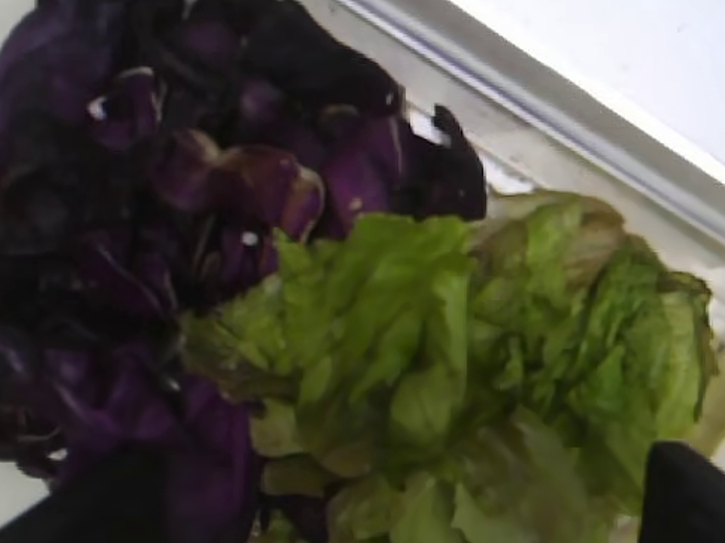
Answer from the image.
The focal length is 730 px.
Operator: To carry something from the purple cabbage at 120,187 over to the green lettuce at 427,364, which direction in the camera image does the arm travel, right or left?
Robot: right
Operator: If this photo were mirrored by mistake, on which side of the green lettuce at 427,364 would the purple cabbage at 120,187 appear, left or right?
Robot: right
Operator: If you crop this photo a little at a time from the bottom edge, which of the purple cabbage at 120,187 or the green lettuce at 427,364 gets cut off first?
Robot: the green lettuce
